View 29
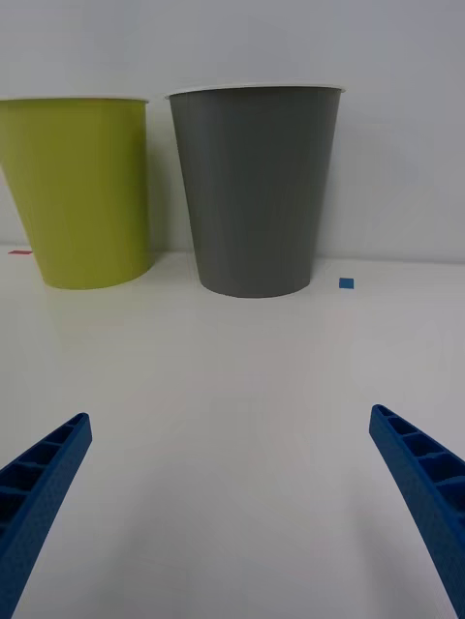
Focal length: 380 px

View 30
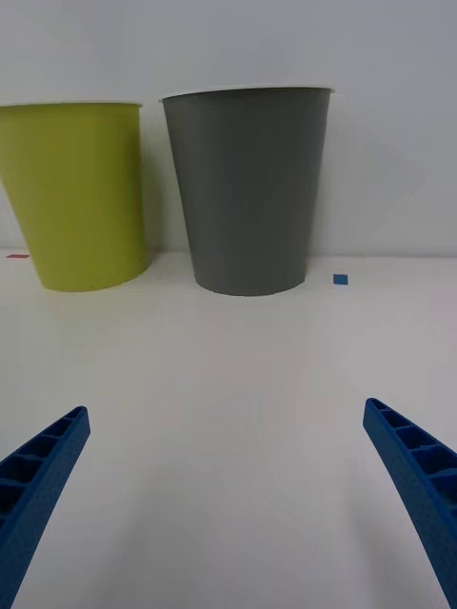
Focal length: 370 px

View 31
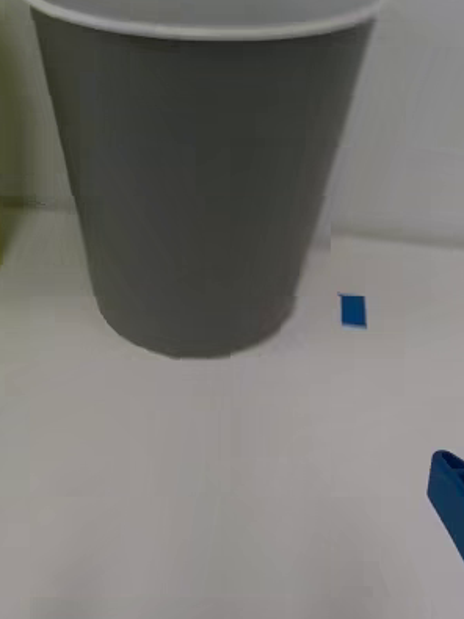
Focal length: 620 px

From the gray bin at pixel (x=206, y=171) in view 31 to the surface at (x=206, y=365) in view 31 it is fifteen centimetres.
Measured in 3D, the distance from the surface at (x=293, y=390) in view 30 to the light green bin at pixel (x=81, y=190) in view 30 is thirty-four centimetres.
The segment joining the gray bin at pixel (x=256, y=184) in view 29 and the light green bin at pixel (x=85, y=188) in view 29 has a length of twenty-one centimetres.
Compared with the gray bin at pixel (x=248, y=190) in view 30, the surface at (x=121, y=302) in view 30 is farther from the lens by six centimetres.
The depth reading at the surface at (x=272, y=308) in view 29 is forty-four centimetres.
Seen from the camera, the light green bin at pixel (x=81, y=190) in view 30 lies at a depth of forty-five centimetres.
